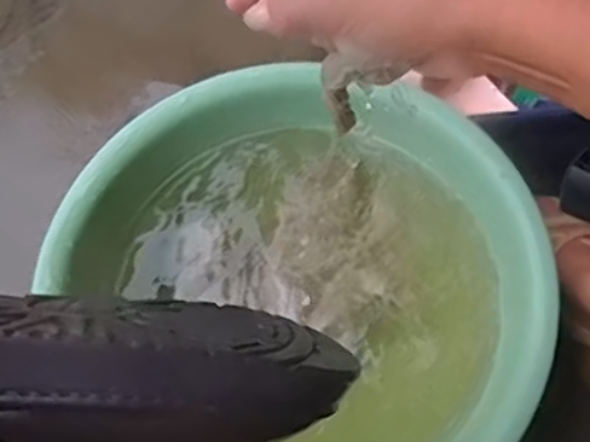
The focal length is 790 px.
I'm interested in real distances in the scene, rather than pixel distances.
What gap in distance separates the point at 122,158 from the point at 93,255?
0.309ft

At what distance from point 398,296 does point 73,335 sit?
1.497 feet

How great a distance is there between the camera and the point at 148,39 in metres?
1.030

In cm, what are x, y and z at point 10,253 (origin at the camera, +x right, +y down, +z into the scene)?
(-31.3, 3.7, 93.6)

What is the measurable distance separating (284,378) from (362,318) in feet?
1.297

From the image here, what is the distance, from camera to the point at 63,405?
36.7 cm

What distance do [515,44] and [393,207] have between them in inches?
18.28

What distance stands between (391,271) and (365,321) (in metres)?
0.057

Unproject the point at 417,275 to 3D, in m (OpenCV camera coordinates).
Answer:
(0.123, 0.055, 0.778)

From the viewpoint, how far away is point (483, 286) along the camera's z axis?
2.494ft

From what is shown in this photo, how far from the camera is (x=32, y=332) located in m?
0.368

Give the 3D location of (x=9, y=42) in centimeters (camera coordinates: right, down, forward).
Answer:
(-34.7, -21.8, 104.6)

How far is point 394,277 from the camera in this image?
783 mm

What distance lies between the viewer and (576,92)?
1.112 feet

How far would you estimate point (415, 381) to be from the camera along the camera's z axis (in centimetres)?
74.4

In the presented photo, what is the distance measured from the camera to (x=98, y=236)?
30.09 inches

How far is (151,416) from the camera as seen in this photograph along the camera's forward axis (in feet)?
1.225

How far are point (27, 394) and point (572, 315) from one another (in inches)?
21.40
